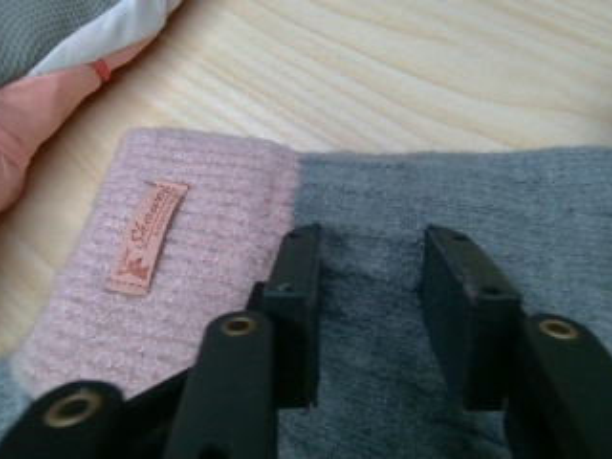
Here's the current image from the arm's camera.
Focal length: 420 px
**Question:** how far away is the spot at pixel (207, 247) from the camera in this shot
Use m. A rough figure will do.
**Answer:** 0.11

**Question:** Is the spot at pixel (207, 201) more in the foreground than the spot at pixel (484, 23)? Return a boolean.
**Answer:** True

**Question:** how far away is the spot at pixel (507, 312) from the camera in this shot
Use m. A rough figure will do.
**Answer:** 0.06

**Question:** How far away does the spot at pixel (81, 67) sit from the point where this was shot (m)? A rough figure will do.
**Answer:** 0.13

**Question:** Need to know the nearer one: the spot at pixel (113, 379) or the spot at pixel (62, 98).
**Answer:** spot at pixel (113, 379)

